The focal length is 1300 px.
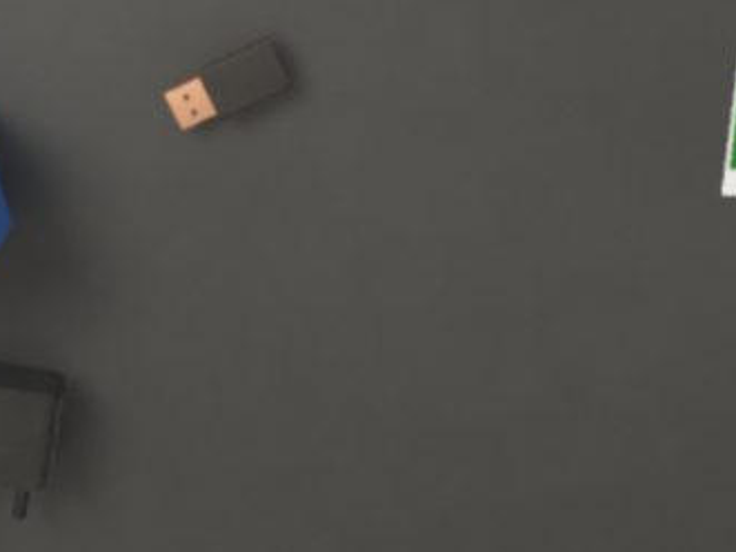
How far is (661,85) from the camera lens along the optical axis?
0.413 meters

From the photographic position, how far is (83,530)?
0.444m

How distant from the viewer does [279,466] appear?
0.443 meters

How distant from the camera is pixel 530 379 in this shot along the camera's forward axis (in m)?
0.441

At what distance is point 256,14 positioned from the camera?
0.394 m
